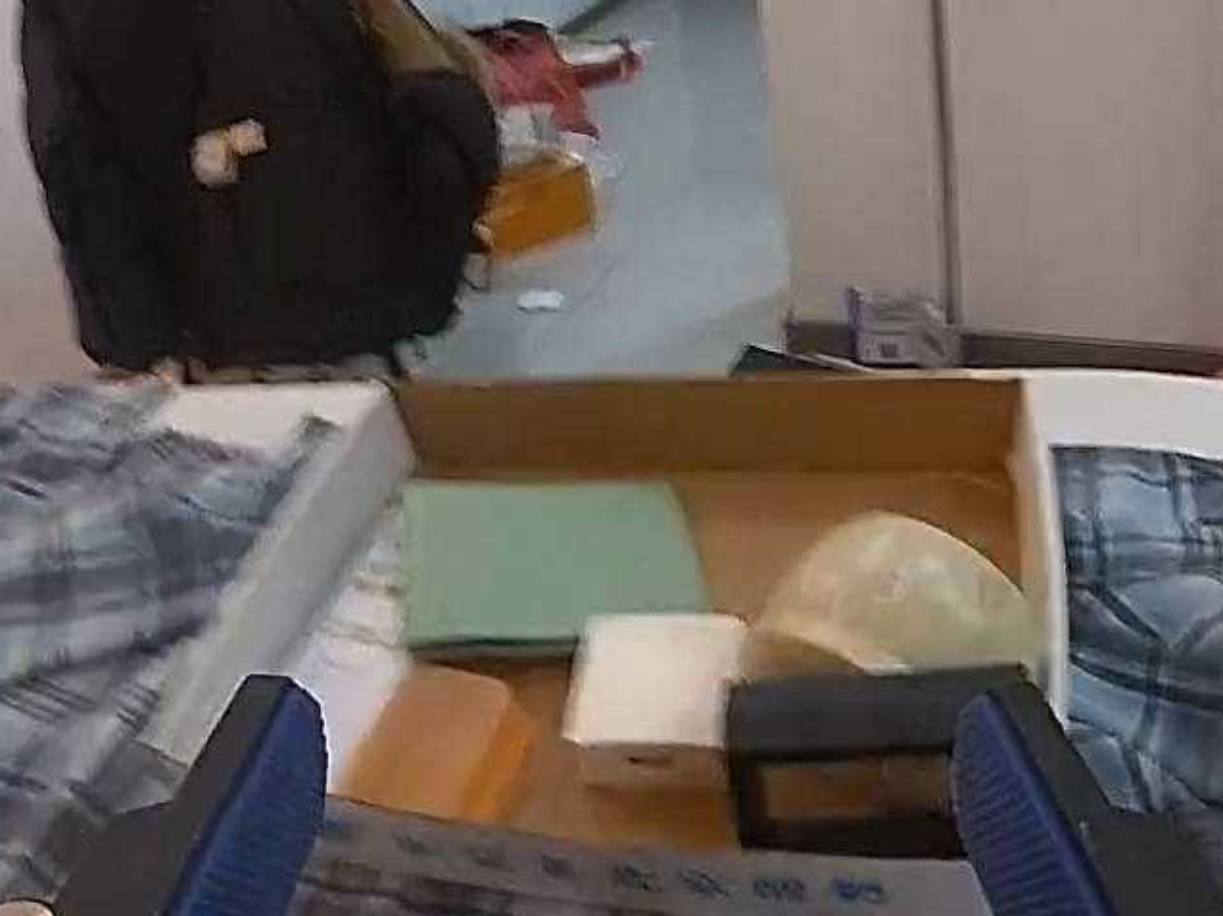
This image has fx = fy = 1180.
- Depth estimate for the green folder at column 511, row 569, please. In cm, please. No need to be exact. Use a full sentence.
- The estimated depth of the green folder at column 511, row 569 from the camera is 37 centimeters.
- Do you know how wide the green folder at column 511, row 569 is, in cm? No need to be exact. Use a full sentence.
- The span of the green folder at column 511, row 569 from edge to edge is 9 centimeters.
